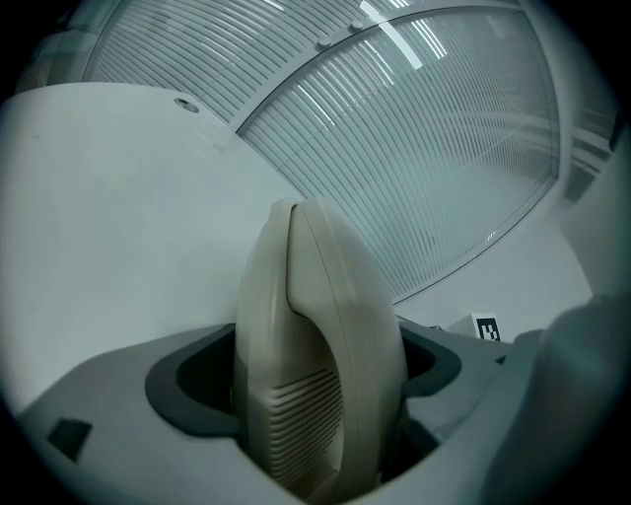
Estimate the distance between the camera and the spot at pixel x=445, y=311. Answer in inches.
=> Depth: 24.3 inches.
Need depth of the spot at pixel x=228, y=200 from the camera. Answer in inches.
=> That's 6.7 inches.
Pick the farther one: the spot at pixel x=387, y=189 or the spot at pixel x=379, y=221.
=> The spot at pixel x=379, y=221, I'd say.
how far away is the spot at pixel x=289, y=128 from the camera in this shot
Answer in inches.
=> It's about 13.0 inches away.
The spot at pixel x=429, y=215 — depth in inches?
=> Looks like 19.3 inches.
If I'm looking through this camera, how far away is the spot at pixel x=449, y=236 in inches?
=> It's 21.5 inches away.
In three-dimensional space, how far apart are the spot at pixel x=429, y=215 and the spot at pixel x=445, y=311 in inches?
=> It's about 21.2 inches.
If you measured straight from the spot at pixel x=387, y=189 to the spot at pixel x=289, y=128 with a ruler, what would you get in inches?
=> Best guess: 13.8 inches.
